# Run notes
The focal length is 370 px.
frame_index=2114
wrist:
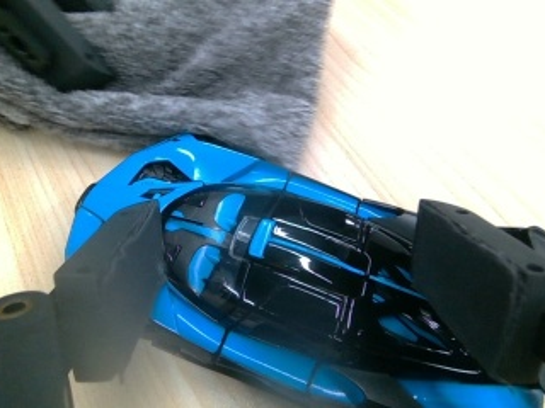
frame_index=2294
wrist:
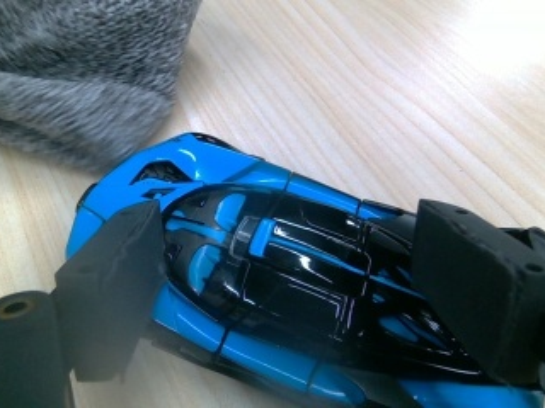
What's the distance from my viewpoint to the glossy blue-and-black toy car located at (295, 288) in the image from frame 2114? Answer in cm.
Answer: Around 8.8 centimeters.
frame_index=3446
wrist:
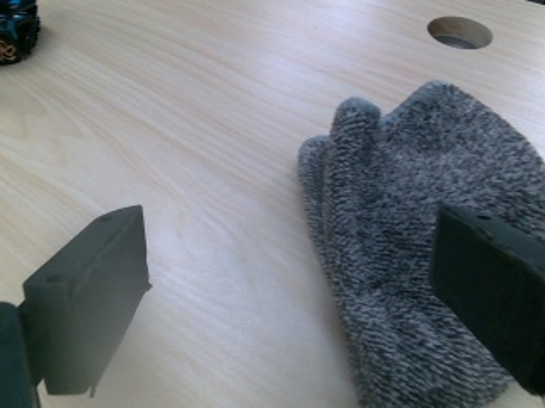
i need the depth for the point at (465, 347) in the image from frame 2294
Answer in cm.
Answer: Around 7.4 centimeters.
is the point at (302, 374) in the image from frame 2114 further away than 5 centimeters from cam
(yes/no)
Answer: Yes.
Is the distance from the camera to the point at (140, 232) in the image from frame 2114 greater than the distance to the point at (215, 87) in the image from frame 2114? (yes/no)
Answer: No.
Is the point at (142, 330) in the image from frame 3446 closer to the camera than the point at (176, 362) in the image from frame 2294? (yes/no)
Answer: No.
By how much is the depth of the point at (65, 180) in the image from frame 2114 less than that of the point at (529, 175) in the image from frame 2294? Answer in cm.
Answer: 2.7 centimeters.
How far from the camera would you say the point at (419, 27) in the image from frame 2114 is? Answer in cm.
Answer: Around 21.1 centimeters.
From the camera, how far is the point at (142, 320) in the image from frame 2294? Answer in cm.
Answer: Around 7.7 centimeters.
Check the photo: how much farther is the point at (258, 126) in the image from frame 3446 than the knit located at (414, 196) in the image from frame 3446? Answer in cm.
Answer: Around 8.1 centimeters.
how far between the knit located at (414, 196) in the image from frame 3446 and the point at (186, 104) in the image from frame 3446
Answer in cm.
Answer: Around 16.1 centimeters.
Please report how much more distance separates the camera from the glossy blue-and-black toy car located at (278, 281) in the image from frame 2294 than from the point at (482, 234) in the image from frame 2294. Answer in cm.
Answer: Around 2.6 centimeters.
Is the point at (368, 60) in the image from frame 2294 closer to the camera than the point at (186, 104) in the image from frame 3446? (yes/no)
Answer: Yes.
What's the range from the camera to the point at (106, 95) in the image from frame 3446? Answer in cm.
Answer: Around 25.0 centimeters.
